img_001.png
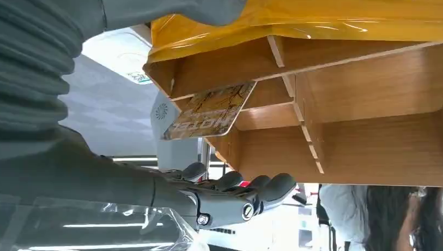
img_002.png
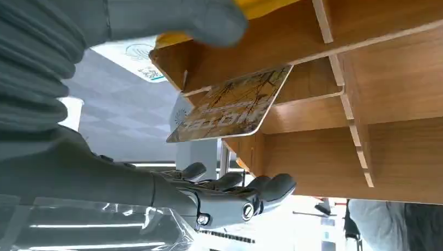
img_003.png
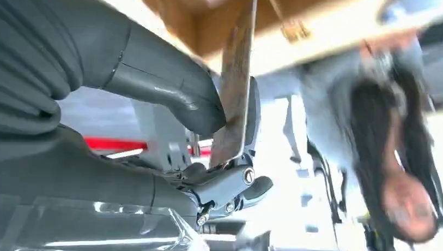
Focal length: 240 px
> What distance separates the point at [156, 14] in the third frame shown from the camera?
Approximately 213 mm.
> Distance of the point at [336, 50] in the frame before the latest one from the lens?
Approximately 102 mm.
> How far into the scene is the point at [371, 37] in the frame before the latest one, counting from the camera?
Approximately 94 mm.
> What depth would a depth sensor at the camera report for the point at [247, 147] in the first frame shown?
Approximately 277 mm.
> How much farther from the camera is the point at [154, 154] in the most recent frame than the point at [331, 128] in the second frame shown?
901 mm.
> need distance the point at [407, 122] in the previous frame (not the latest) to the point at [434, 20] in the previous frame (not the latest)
Approximately 122 mm.
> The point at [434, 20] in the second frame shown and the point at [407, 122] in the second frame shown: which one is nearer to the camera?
The point at [434, 20] in the second frame shown.
